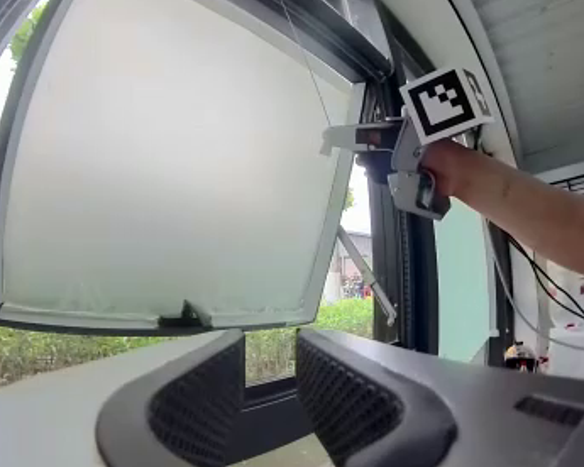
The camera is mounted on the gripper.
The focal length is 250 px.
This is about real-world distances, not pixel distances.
(1) Say how far pixel column 82, row 144 is from pixel column 237, row 320.
Solution: About 53 centimetres.
(2) Order pixel column 82, row 144 and pixel column 237, row 320 by distance to the camera: which is closest?
Solution: Pixel column 82, row 144.
(3) i need the depth for pixel column 468, row 10
Solution: About 103 centimetres.
(4) Checking: how far is pixel column 53, row 278 from my camera right now?
Solution: About 38 centimetres.
(5) Pixel column 373, row 36 is how far from the camera?
Solution: About 75 centimetres.
